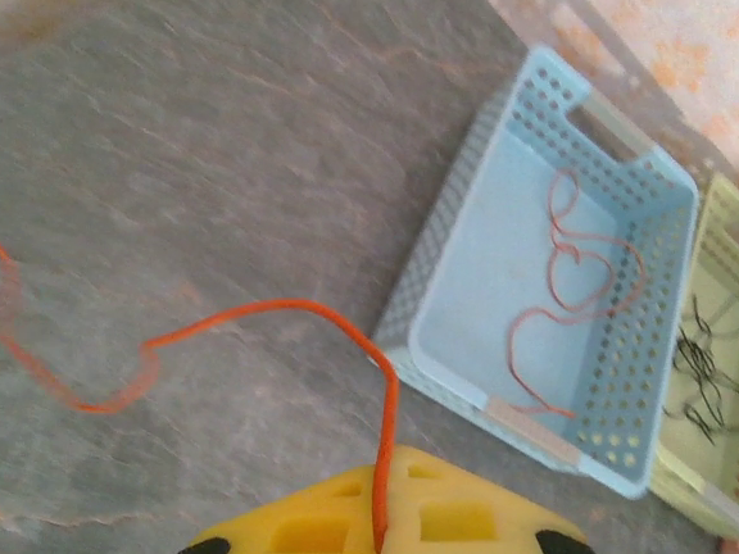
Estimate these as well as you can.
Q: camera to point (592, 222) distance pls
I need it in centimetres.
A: 49.9 centimetres, roughly.
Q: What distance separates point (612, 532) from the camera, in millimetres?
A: Roughly 423 millimetres.
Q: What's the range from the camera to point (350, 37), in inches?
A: It's roughly 17.0 inches from the lens.
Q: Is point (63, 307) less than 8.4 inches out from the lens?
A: no
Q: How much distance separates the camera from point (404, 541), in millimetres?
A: Roughly 62 millimetres from the viewpoint.
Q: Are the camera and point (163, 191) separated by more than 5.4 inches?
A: yes
